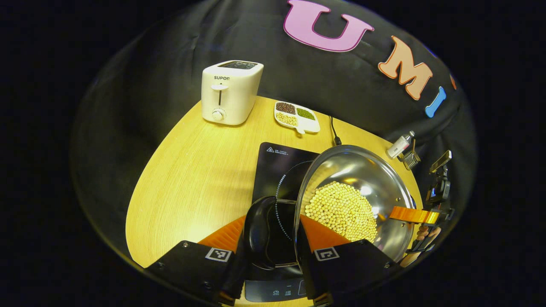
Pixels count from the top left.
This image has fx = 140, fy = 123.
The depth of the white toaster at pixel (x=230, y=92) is 26.0 centimeters.
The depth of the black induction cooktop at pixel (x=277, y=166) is 24.0 centimeters.
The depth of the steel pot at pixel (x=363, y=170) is 21.2 centimeters.
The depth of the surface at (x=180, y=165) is 22.6 centimeters.
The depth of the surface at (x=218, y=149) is 28.2 centimeters.
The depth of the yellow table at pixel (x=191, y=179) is 21.7 centimeters.
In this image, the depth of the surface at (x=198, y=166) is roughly 23.9 centimeters.
